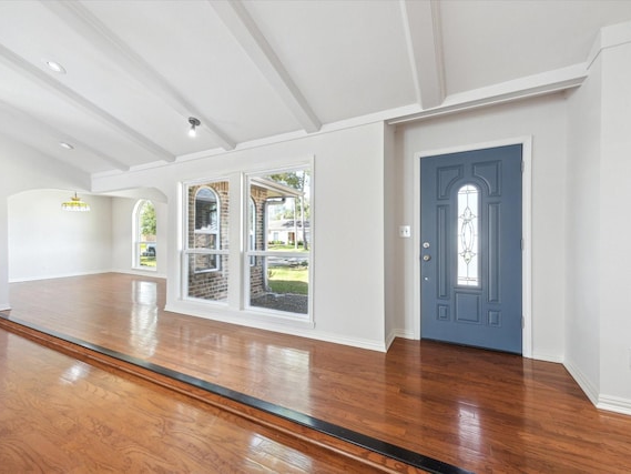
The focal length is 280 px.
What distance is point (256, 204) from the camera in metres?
3.84

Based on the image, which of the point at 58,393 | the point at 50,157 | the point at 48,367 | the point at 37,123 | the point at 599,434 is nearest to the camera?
the point at 599,434

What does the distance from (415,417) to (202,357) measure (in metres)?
1.95

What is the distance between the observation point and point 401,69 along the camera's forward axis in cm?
237

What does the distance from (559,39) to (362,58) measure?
138 centimetres

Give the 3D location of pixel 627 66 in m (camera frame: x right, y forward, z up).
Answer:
(2.05, 1.94, 1.13)

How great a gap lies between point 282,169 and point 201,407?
2.59 m

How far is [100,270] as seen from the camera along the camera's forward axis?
8.55 m

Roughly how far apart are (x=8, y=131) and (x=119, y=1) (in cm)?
390

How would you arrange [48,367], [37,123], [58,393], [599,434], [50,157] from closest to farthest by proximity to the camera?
[599,434] < [58,393] < [48,367] < [37,123] < [50,157]

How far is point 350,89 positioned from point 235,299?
289cm

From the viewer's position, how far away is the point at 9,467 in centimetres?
146

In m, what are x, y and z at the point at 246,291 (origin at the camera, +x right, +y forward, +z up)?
(-0.94, 3.83, -0.74)

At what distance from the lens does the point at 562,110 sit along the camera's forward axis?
104 inches

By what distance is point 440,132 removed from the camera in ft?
10.2

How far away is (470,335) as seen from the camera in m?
3.03

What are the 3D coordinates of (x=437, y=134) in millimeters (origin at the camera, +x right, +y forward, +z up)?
(1325, 3133, 1113)

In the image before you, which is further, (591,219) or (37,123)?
(37,123)

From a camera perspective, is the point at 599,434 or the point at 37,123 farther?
the point at 37,123

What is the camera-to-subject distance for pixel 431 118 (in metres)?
3.06

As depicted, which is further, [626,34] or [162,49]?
[162,49]

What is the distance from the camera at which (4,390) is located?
2.17 meters

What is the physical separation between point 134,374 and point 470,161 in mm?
3797
